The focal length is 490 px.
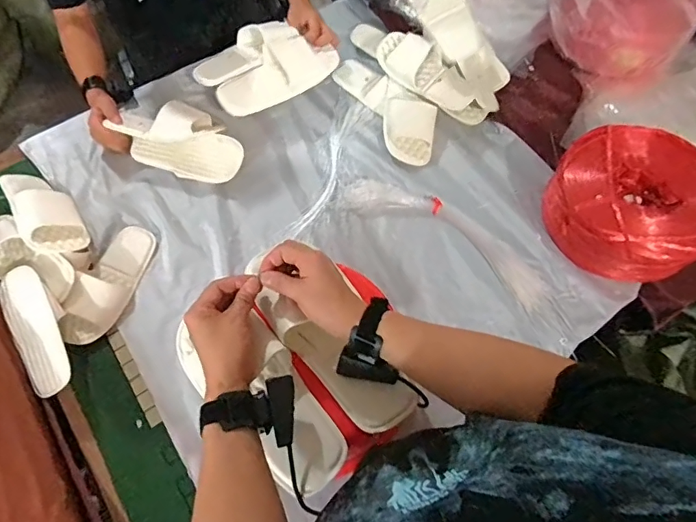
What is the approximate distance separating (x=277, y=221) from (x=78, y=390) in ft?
1.486

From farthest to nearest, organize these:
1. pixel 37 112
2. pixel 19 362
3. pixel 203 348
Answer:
pixel 37 112
pixel 19 362
pixel 203 348

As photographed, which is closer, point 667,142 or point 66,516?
point 66,516

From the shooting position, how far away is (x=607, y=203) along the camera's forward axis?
81.5 centimetres

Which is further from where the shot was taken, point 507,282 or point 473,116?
point 473,116

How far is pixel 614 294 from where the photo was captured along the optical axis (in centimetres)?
88.5

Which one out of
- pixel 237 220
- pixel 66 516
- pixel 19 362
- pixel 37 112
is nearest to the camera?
pixel 66 516

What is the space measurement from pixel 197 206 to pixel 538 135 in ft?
2.404

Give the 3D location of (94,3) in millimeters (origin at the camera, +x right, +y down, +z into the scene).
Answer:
(-645, -654, 1247)

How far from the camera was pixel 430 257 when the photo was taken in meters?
0.932

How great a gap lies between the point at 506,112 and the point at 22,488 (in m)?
1.100

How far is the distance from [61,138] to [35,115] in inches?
48.39

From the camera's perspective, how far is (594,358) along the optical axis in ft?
2.712

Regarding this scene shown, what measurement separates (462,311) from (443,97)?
473 mm

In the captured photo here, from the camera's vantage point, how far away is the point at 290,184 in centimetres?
99.8

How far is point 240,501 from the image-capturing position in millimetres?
429

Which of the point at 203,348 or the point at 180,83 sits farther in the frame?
the point at 180,83

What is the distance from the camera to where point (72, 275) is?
847mm

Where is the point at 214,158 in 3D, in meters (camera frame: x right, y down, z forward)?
(-0.263, -0.203, 0.965)

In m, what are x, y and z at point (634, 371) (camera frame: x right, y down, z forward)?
(0.584, 0.226, 0.980)

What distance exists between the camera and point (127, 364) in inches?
33.58

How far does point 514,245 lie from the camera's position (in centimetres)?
92.0

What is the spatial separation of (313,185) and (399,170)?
0.182 m
